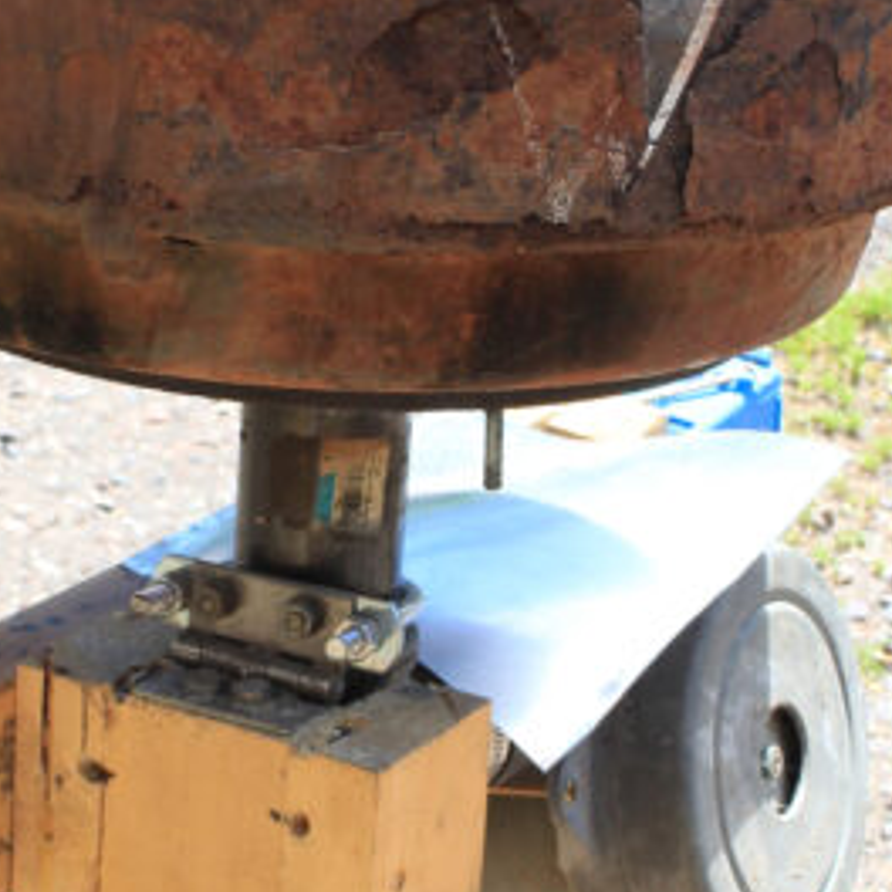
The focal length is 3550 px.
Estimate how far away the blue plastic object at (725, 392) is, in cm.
272.1
